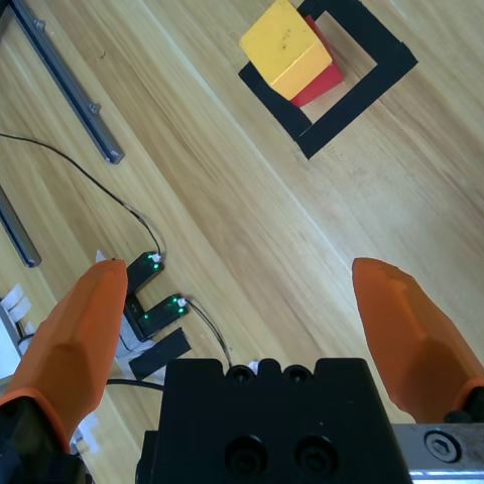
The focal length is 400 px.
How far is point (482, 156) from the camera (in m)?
0.27
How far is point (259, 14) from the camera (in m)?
0.33
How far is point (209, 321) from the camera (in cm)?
38.3
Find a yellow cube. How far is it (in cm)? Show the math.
Pixel: (281, 45)
Edges: (258, 20), (313, 80)
Span in the image = √((313 − 258)² + (80 − 20)²) = 81 px
Physical span ≈ 5.2 cm
Depth = focal length × physical span / span in the image = 400 × 5.2 / 81 = 25.7 cm
